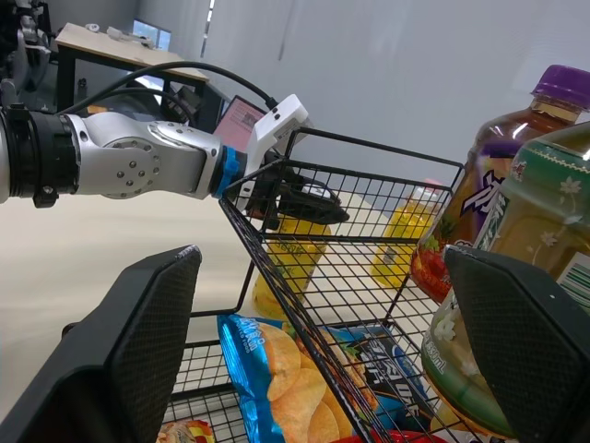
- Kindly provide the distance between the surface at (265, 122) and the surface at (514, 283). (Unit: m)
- A string stretched from the surface at (265, 122) to the surface at (514, 283) would measure 0.270 meters.
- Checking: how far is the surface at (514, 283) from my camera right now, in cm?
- The depth of the surface at (514, 283) is 7.3 centimeters.
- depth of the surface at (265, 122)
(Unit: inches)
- The surface at (265, 122) has a depth from the camera of 12.3 inches.
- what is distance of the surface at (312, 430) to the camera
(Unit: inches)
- The camera sees the surface at (312, 430) at a depth of 8.6 inches.
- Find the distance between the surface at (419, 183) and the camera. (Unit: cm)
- The surface at (419, 183) is at a depth of 28.8 centimeters.
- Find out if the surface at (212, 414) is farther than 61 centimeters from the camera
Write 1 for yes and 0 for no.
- 0
